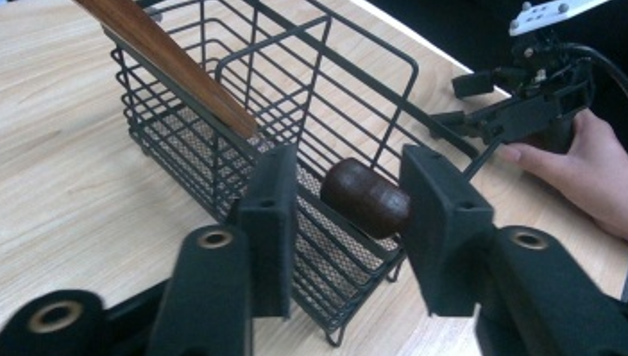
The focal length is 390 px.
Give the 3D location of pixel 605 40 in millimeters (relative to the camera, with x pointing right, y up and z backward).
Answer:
(736, 348, -962)

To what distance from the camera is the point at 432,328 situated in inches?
10.43

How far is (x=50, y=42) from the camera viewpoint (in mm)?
362

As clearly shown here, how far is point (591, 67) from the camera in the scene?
0.313 m

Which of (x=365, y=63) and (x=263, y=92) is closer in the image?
(x=263, y=92)

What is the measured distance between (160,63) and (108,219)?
0.185m

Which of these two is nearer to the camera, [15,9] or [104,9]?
[104,9]

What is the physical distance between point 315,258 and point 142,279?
11.5 cm

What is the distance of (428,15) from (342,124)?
1.098 meters

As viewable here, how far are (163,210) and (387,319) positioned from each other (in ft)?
0.569

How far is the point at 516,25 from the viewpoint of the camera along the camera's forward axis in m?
0.301

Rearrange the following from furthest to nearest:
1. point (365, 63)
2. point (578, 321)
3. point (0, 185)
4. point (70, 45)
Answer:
point (365, 63) > point (70, 45) > point (0, 185) > point (578, 321)

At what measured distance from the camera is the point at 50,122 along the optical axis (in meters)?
0.307

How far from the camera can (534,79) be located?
32.5 centimetres

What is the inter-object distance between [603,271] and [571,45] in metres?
0.185

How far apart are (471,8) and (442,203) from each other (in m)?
1.293

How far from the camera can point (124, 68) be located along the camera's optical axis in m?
0.241

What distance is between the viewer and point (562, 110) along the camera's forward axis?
0.315m

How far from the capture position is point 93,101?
0.328 meters

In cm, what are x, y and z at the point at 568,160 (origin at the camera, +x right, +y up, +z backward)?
(21.8, 1.6, -33.2)

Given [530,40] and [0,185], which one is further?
[530,40]

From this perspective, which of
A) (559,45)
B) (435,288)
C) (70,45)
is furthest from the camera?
(70,45)

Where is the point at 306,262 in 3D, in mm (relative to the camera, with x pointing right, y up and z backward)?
(-5, -59, -274)
